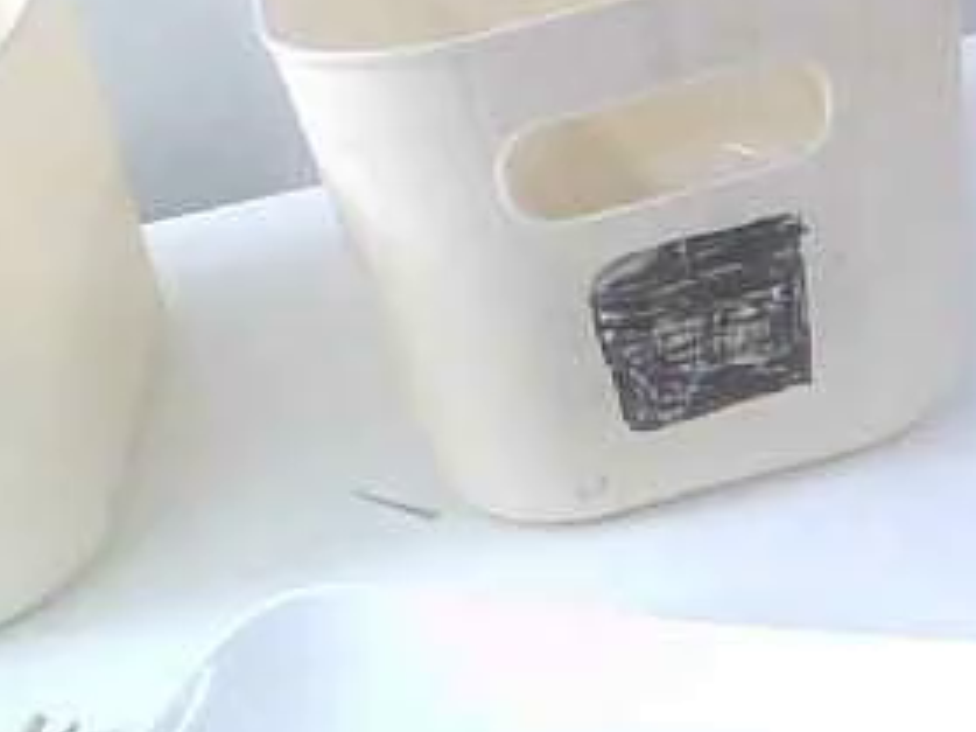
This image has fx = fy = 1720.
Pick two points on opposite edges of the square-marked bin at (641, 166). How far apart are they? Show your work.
True size: about 13.5 cm
Edge pixels: (345, 218), (956, 50)
Size in pixels = sqrt((956 - 345)^2 + (218 - 50)^2) = 634 px
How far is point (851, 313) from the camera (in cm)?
38.5
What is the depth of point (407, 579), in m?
0.422
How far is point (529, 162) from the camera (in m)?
0.388
